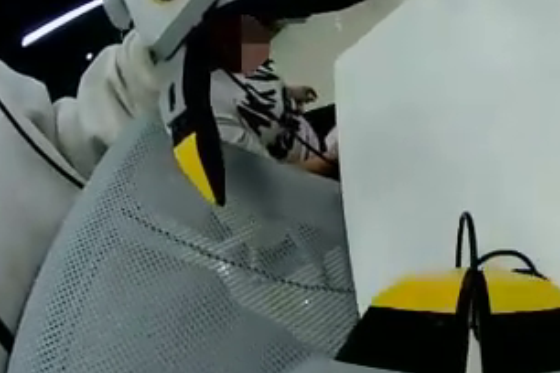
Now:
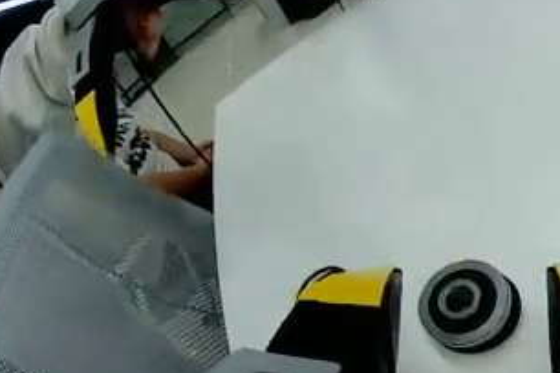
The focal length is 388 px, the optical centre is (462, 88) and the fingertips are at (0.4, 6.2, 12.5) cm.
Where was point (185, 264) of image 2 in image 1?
[305, 239]
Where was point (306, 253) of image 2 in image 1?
[439, 218]
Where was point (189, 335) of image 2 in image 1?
[311, 314]
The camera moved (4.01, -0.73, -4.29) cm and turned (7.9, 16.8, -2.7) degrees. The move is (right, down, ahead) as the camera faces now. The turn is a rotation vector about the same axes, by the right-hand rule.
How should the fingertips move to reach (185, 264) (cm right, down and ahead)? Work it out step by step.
Same point in image 1: (305, 239)
Lens distortion: too large to triangulate
Estimated depth ≈ 23.3 cm
Right of the camera ≈ -22.6 cm
Down from the camera ≈ 14.4 cm
Offset = (right, down, depth) − fingertips = (-22.6, 14.4, 23.3) − (0.4, 6.2, 12.5) = (-23.0, 8.2, 10.8) cm
Between the fingers? no
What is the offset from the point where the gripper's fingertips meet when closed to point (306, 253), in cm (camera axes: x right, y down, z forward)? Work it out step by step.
Same point in image 1: (439, 218)
Lens distortion: too large to triangulate
Estimated depth ≈ 22.4 cm
Right of the camera ≈ -10.2 cm
Down from the camera ≈ 10.9 cm
Offset = (right, down, depth) − fingertips = (-10.2, 10.9, 22.4) − (0.4, 6.2, 12.5) = (-10.6, 4.7, 9.9) cm
Between the fingers? no
